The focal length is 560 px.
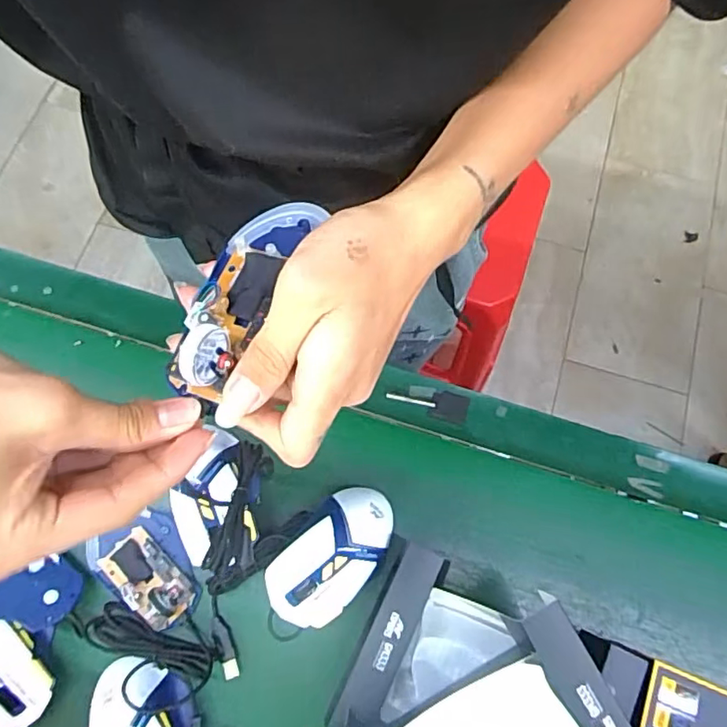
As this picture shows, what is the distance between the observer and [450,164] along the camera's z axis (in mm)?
253

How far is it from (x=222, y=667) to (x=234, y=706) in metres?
0.03

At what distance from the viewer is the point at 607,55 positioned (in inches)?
10.76

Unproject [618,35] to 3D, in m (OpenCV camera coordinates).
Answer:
(0.124, -0.159, 0.272)

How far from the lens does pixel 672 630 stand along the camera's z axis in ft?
1.54

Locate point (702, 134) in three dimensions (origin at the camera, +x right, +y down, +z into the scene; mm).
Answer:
(899, -609, 1492)

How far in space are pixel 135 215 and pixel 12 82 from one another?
1431 mm

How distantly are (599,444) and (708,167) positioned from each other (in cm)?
129.3

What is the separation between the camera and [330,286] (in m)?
0.22

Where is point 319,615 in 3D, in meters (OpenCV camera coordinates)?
(-0.034, 0.193, 0.430)

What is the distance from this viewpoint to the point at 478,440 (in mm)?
519

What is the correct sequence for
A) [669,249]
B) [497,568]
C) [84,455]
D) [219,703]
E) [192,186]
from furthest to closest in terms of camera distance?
[669,249], [497,568], [219,703], [192,186], [84,455]

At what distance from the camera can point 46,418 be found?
0.660 feet

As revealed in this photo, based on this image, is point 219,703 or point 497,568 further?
point 497,568

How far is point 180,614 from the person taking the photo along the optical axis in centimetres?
45.9

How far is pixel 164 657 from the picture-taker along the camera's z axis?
1.443 ft

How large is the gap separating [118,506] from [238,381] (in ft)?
0.22

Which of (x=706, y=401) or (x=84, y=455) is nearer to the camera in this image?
(x=84, y=455)

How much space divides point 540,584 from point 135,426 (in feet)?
1.27

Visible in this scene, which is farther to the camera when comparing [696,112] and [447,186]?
[696,112]

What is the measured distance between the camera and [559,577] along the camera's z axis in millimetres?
486

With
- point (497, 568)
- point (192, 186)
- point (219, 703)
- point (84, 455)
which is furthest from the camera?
point (497, 568)

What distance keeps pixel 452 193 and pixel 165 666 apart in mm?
411
